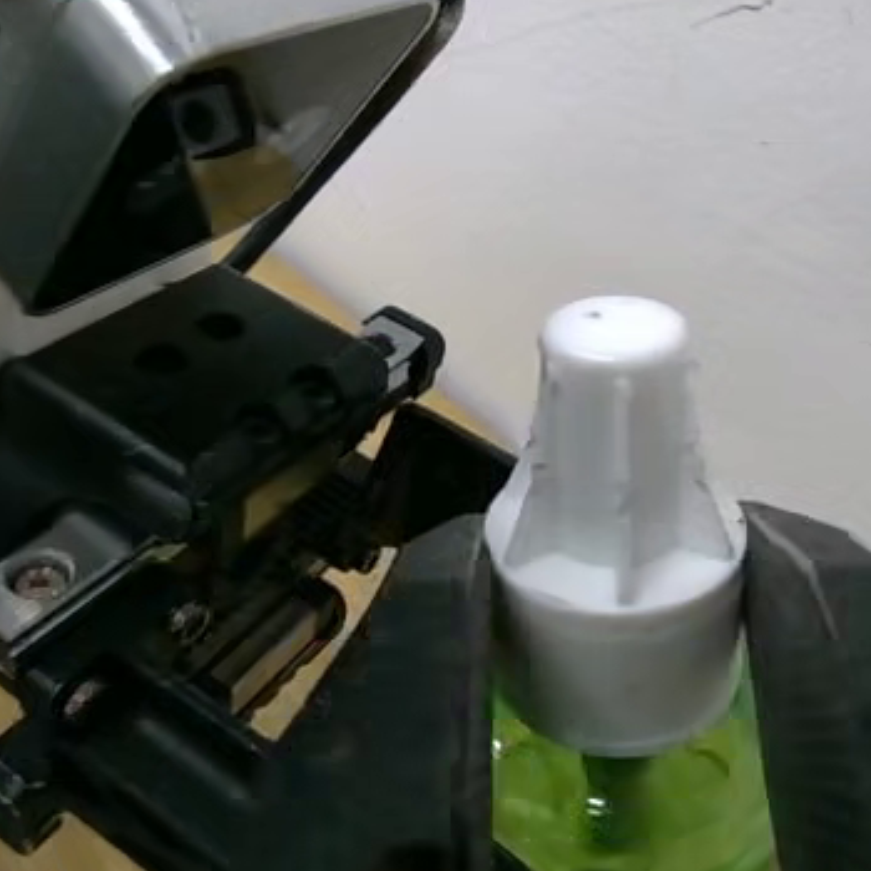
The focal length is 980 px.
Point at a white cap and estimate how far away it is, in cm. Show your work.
Position in the image: (615, 541)
Endpoints: (592, 298), (637, 754)
Span in the image = sqrt((637 - 592)^2 + (754 - 298)^2) = 458 px
Actual span ≈ 4.4 cm
Depth = focal length * actual span / span in the image = 980 * 4.4 / 458 = 9.4 cm
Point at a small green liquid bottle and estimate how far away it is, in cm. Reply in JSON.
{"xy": [648, 844], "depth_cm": 10.2}
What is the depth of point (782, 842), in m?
0.079
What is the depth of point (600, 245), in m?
0.329
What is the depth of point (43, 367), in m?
0.117
